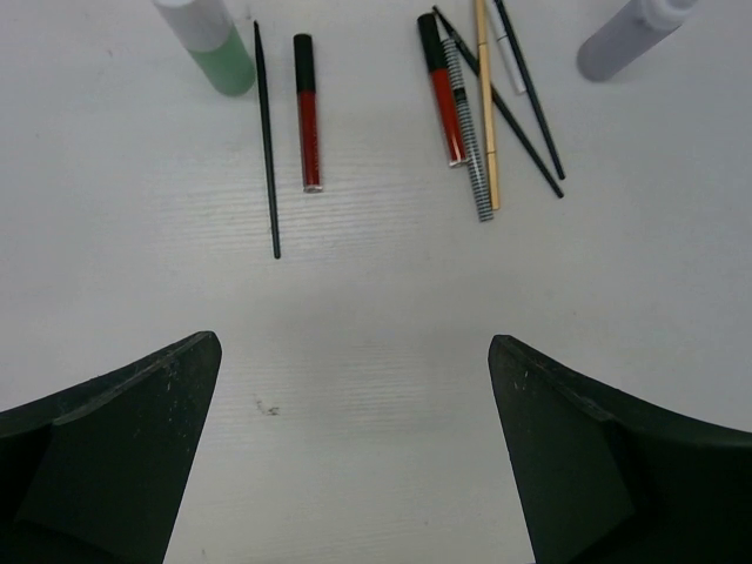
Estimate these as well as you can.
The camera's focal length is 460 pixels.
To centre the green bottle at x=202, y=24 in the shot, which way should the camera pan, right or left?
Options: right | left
left
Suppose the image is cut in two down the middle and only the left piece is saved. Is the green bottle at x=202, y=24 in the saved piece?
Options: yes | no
yes
